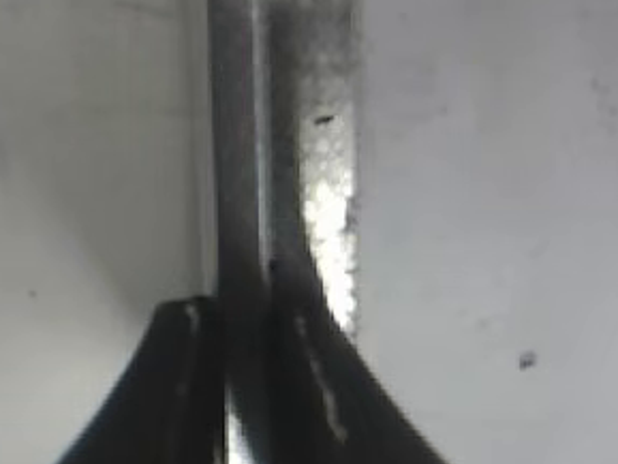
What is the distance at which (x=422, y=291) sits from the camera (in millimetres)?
142

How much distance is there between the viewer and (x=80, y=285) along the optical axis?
0.136 m

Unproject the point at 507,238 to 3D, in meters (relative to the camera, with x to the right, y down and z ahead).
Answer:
(0.026, 0.001, 0.143)

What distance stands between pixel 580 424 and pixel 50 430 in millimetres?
73

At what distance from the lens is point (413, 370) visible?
5.69 inches

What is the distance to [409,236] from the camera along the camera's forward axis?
13.9cm

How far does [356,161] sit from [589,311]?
41mm

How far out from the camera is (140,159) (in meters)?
0.131

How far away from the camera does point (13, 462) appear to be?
14.4 cm

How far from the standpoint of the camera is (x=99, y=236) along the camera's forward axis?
13.4 centimetres

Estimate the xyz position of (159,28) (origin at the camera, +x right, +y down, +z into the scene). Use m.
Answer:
(-0.018, -0.024, 0.125)

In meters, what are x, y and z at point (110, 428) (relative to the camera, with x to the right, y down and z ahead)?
(-0.017, 0.017, 0.093)

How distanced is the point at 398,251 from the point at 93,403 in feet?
0.148

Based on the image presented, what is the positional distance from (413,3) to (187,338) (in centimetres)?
4.9

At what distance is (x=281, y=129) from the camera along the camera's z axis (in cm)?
12.8

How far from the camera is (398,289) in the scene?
0.462ft

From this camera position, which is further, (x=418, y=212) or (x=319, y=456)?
(x=418, y=212)

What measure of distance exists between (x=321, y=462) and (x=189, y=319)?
1.33 inches

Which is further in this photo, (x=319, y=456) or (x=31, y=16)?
(x=31, y=16)

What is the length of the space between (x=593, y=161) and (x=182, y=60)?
55 mm
